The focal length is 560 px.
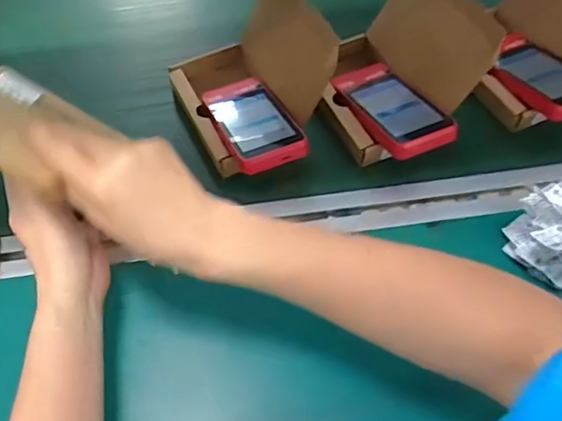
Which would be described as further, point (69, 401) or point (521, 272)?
point (521, 272)

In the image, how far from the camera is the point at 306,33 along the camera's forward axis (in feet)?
1.559

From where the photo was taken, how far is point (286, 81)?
0.516 metres

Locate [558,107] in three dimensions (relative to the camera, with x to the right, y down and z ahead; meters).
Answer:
(0.250, -0.095, 0.535)

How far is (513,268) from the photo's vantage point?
49.0 cm

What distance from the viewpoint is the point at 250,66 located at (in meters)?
0.561

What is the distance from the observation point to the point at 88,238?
0.381 m

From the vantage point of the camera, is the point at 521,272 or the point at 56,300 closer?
the point at 56,300

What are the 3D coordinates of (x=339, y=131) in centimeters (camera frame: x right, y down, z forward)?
(5.3, -7.5, 52.8)

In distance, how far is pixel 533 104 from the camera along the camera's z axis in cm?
54.7

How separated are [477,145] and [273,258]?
0.303 meters

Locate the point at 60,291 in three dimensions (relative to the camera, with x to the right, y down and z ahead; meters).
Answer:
(-0.146, 0.054, 0.358)

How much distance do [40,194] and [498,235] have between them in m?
0.371

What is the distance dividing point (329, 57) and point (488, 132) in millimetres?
196

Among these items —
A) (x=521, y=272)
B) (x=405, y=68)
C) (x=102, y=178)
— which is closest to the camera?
(x=102, y=178)

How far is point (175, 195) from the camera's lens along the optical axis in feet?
1.094

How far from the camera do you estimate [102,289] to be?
38.5 centimetres

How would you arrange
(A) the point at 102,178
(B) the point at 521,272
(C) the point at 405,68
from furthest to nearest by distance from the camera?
1. (C) the point at 405,68
2. (B) the point at 521,272
3. (A) the point at 102,178

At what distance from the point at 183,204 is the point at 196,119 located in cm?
20.6

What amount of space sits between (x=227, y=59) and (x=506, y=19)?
0.318 m

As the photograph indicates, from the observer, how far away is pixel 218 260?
1.122 feet

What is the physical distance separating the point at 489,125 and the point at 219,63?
277mm
